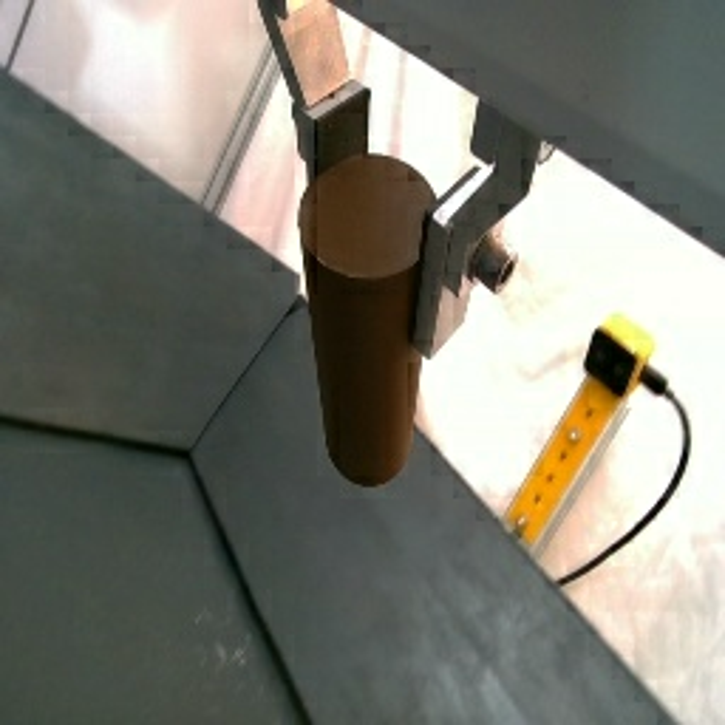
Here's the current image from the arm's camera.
Q: For the surface at x=168, y=174 and the surface at x=52, y=304, whose distance to the camera is larger?
A: The surface at x=168, y=174
Q: So how far away from us is the surface at x=66, y=363 in this picture? (Unit: centimeters)
A: ~36.5cm
Q: Is it the case that the surface at x=672, y=310 lies farther from the camera than the surface at x=539, y=683? True or false?
A: True
Q: Looking at this photo, is the surface at x=409, y=607 or the surface at x=576, y=338 farther from where the picture was taken?
A: The surface at x=576, y=338
Q: Compute the norm of the vector from the surface at x=409, y=607 to the surface at x=576, y=338. (Unit: centimeters)
A: ~30.5cm
